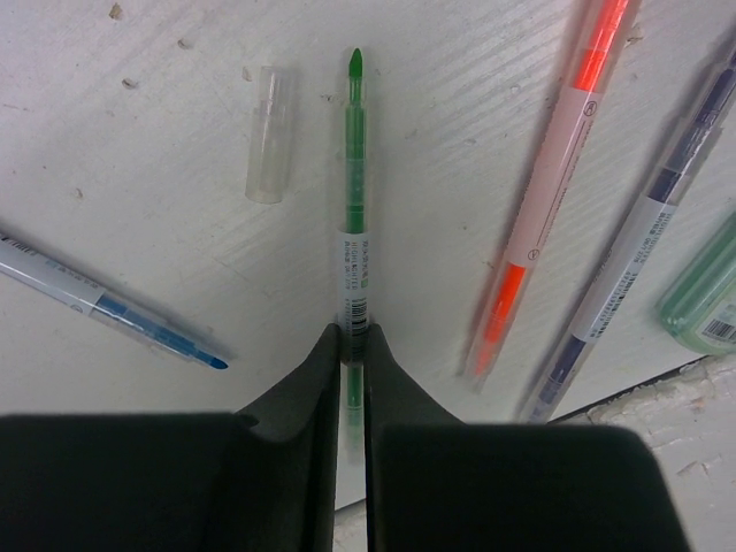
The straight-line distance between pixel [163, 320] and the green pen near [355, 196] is 8 cm.
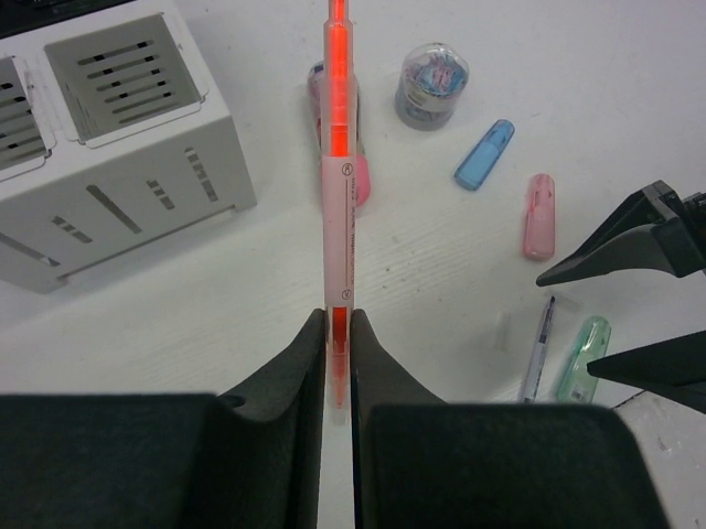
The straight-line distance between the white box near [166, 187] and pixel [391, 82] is 25 cm.
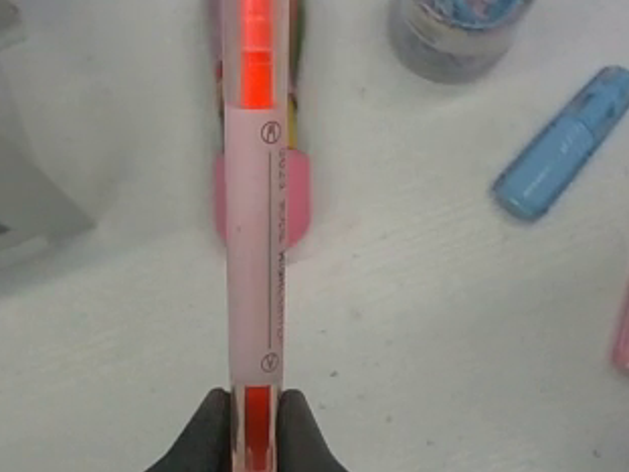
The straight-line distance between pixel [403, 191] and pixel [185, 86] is 11 cm.
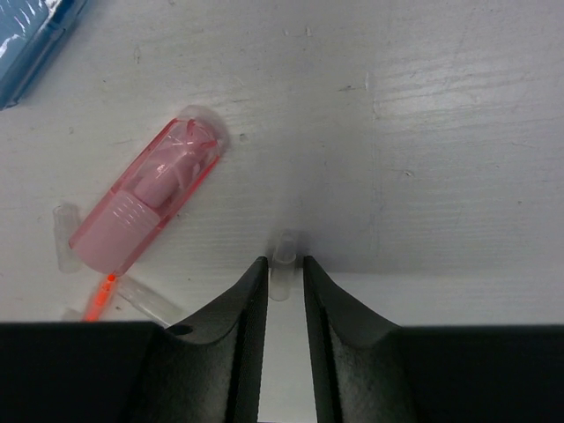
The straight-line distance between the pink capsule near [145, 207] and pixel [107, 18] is 6 cm.
